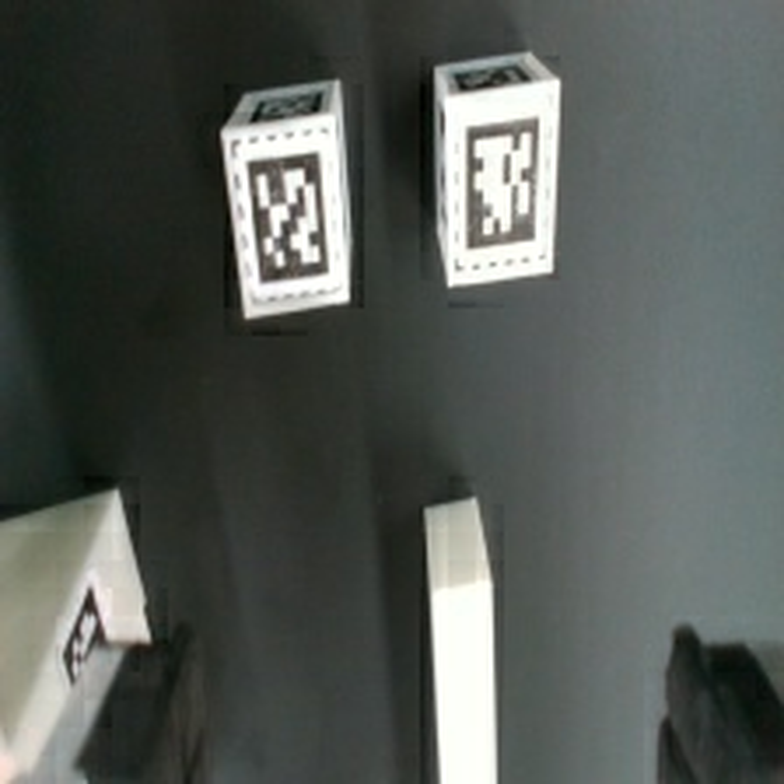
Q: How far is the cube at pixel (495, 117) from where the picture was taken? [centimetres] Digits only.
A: 15.1
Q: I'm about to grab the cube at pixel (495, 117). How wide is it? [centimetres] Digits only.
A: 3.2
